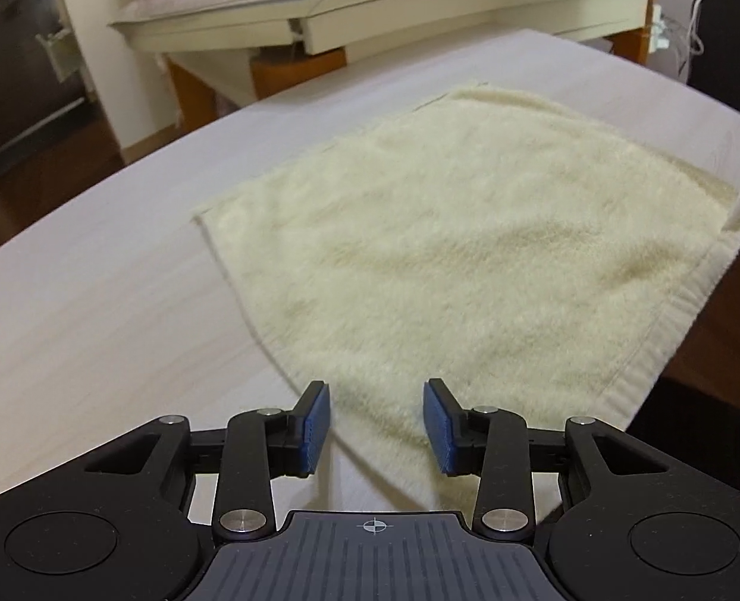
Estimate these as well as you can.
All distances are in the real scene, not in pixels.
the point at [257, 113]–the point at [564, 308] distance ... 326mm
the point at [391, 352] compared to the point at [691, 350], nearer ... the point at [391, 352]
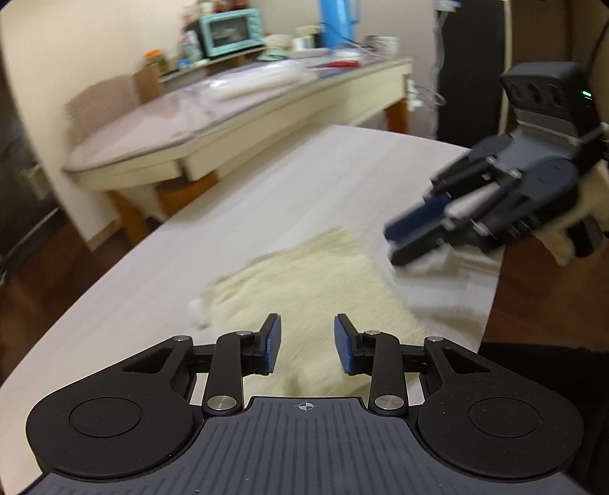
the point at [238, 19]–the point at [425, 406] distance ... 2082mm
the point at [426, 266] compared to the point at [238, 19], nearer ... the point at [426, 266]
